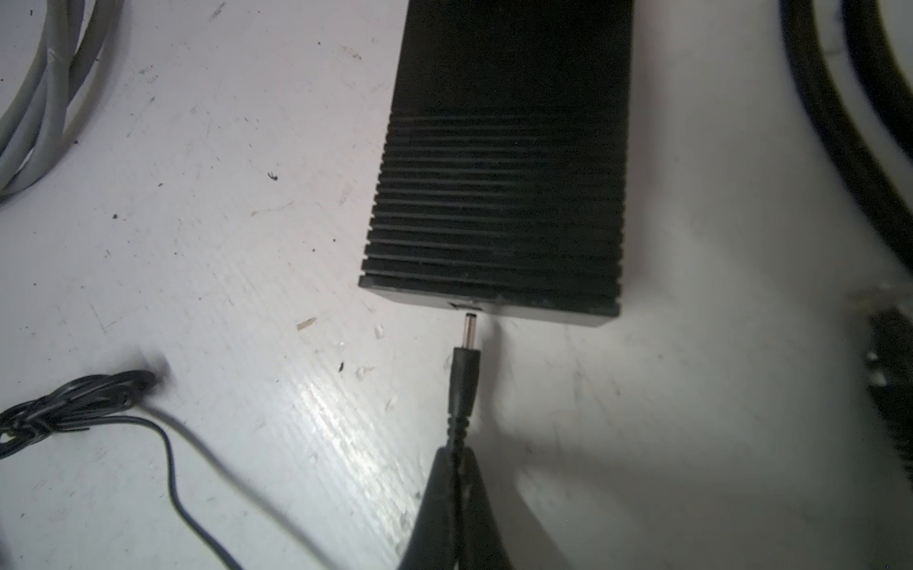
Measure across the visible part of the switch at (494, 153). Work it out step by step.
True size ≈ 6.5 cm
Edge pixels: (384, 149), (626, 159)
Apparent size = √((626 - 384)² + (159 - 149)²) = 242 px
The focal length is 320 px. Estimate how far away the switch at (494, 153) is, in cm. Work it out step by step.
Depth = focal length · true size / apparent size = 320 · 6.5 / 242 = 8.6 cm
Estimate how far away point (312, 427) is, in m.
0.112
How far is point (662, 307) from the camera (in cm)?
9.4
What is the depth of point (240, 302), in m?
0.127
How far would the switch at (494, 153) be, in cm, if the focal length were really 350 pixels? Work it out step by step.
Depth = focal length · true size / apparent size = 350 · 6.5 / 242 = 9.4 cm
